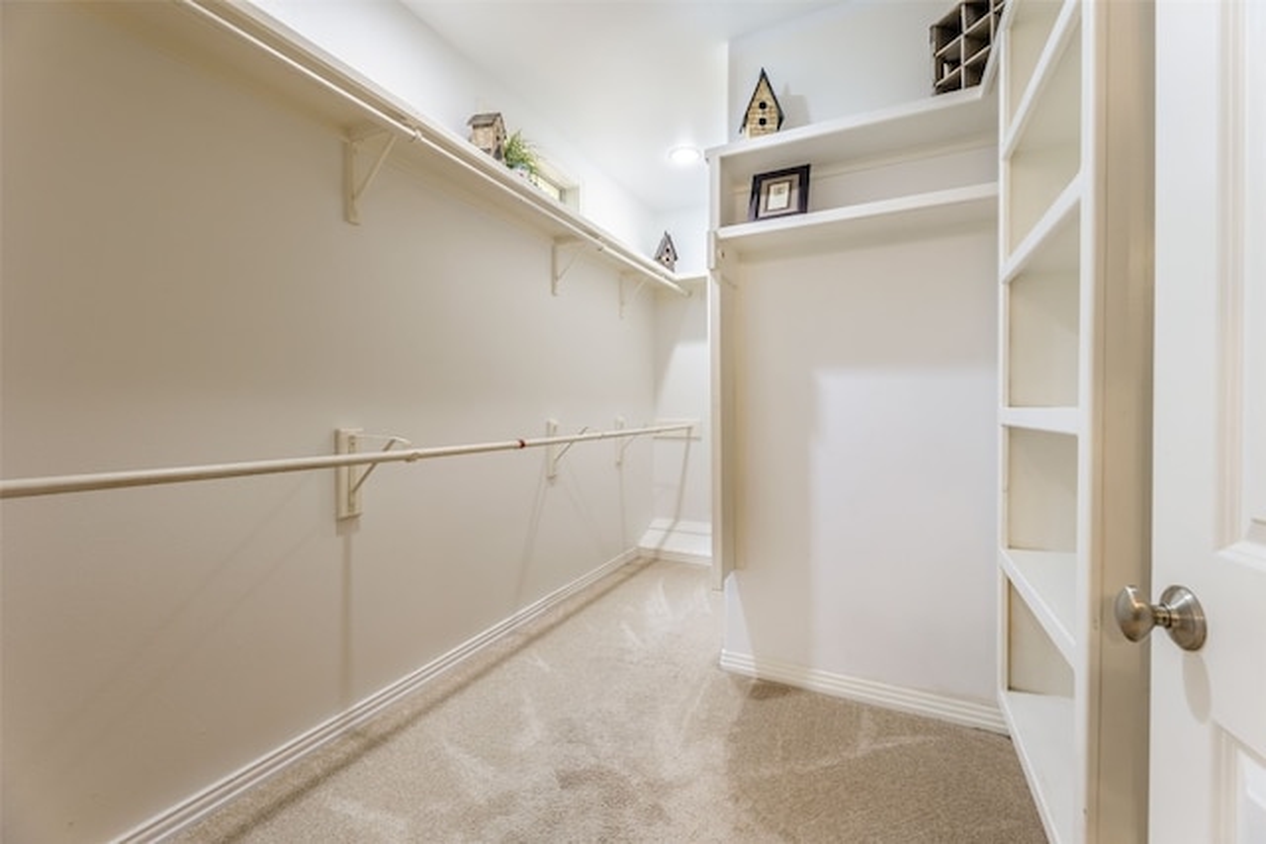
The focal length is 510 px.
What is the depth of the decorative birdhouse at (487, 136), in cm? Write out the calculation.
Endpoints: (496, 112), (496, 160)
Physical span ≈ 20.1 cm
Span in pixels = 160 − 112 = 48 px
Distance = focal length × physical span / span in pixels = 510 × 20.1 / 48 = 213.6 cm
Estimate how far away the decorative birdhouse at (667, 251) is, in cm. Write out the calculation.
Endpoints: (670, 234), (662, 266)
Physical span ≈ 23.2 cm
Span in pixels = √((670 − 662)² + (266 − 234)²) = 33 px
Distance = focal length × physical span / span in pixels = 510 × 23.2 / 33 = 358.5 cm
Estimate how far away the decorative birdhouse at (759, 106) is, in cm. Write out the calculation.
Endpoints: (764, 68), (742, 135)
Physical span ≈ 26.4 cm
Span in pixels = √((764 − 742)² + (135 − 68)²) = 71 px
Distance = focal length × physical span / span in pixels = 510 × 26.4 / 71 = 189.6 cm
